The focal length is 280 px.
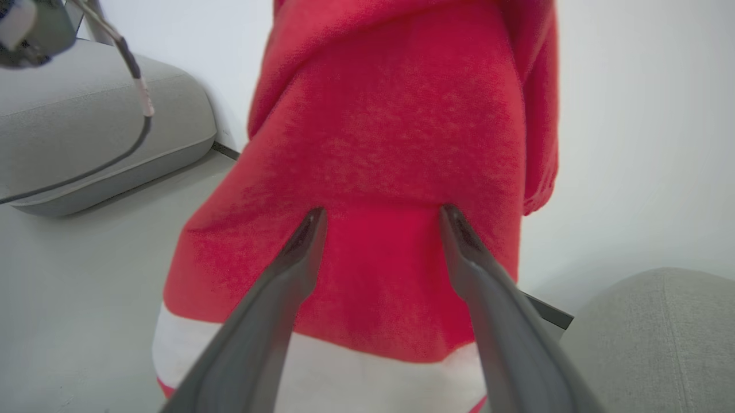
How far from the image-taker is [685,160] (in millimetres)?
330

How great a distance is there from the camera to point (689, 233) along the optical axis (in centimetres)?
35.2

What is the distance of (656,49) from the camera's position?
0.296 meters
